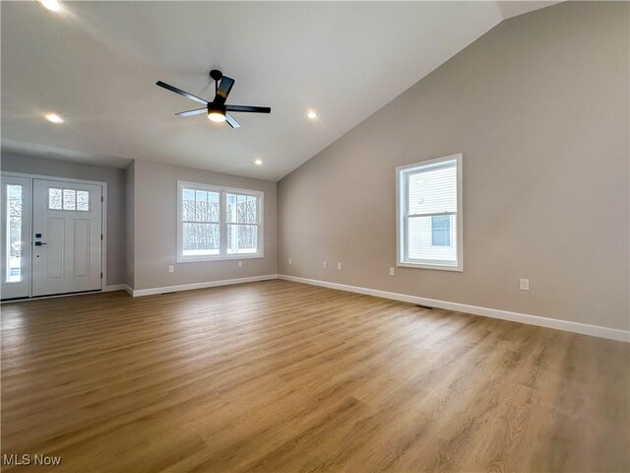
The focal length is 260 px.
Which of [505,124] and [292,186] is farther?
[292,186]

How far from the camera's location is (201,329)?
3129 millimetres

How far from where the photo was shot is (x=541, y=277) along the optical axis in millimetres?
3182

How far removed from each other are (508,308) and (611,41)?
3.13m

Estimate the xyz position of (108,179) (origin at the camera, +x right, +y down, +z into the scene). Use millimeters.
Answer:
(-4418, -1212, 5613)

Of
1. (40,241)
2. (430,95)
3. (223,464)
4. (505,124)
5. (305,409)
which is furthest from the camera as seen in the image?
(40,241)

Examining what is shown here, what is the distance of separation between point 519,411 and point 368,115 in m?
4.63

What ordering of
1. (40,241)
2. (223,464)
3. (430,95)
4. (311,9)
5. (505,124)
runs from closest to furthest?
1. (223,464)
2. (311,9)
3. (505,124)
4. (430,95)
5. (40,241)

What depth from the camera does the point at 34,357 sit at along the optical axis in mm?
2434

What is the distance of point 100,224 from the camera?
5.50 m

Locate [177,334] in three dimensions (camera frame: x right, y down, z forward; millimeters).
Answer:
(-1560, 1113, 2977)

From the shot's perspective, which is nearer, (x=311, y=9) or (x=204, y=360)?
(x=204, y=360)

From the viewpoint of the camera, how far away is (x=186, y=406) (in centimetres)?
171

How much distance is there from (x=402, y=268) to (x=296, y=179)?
11.1ft

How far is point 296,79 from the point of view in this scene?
370 cm

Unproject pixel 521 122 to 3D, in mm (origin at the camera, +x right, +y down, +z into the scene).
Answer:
(2598, -1432, 3301)

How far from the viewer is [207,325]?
3270 millimetres

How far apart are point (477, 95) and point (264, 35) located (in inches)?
115

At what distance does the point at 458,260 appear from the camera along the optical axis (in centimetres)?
381

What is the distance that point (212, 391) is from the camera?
187cm

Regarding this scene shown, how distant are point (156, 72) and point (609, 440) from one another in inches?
200

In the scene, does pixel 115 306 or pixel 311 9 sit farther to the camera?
pixel 115 306

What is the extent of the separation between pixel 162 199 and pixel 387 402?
209 inches
